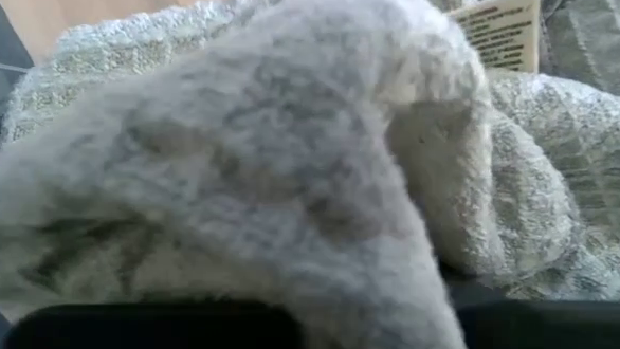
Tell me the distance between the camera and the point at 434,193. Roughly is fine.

I'd estimate 76 mm.

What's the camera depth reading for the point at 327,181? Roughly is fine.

54 mm or so.

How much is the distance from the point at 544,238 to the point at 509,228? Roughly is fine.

~9 mm

